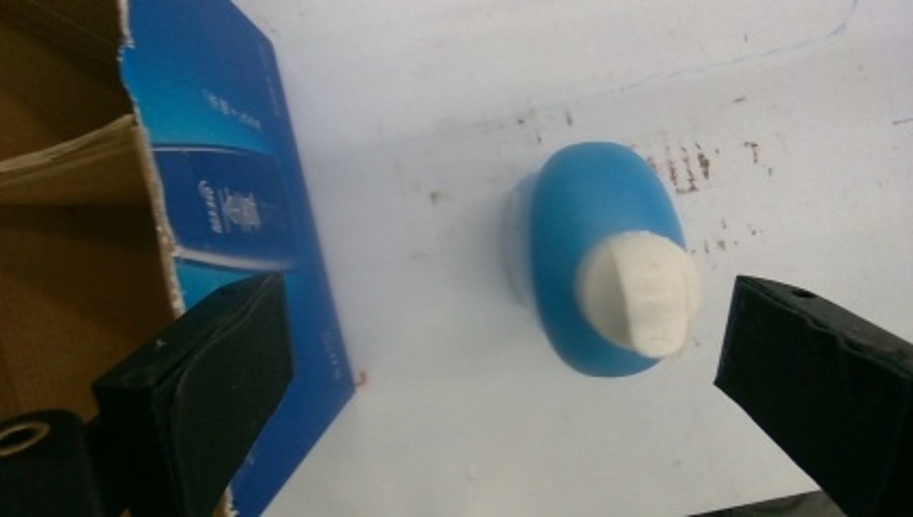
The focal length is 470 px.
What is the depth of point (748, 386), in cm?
8.8
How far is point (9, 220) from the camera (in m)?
0.20
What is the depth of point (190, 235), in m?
0.17
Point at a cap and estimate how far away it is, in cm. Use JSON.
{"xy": [638, 294], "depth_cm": 12.2}
